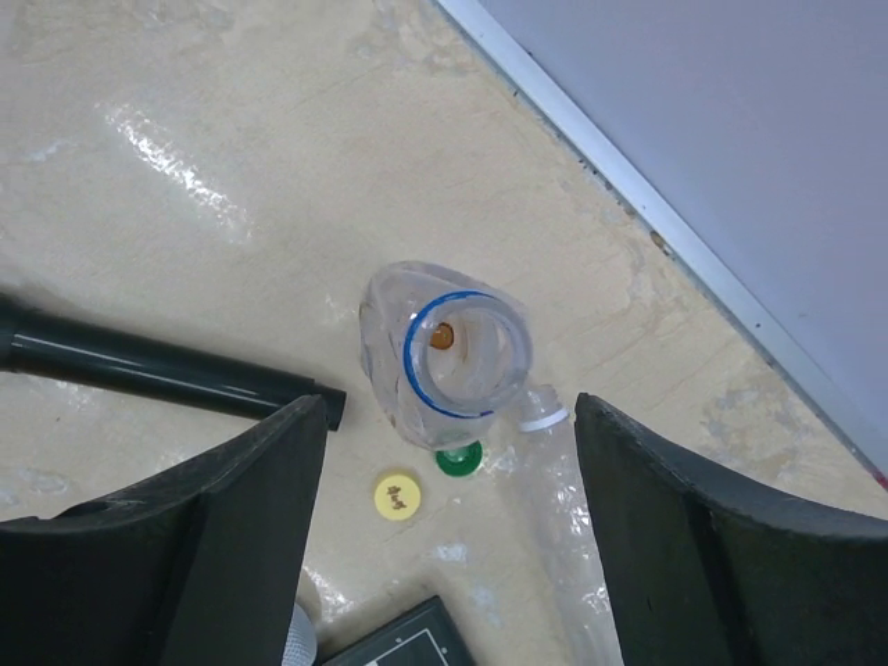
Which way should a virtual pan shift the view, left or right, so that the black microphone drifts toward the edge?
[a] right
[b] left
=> a
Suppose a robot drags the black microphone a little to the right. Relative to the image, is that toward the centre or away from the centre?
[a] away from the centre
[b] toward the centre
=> b
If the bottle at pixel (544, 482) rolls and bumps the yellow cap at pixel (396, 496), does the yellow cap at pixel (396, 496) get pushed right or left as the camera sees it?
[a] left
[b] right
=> a
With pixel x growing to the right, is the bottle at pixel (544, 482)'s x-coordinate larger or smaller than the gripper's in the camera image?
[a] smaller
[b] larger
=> b
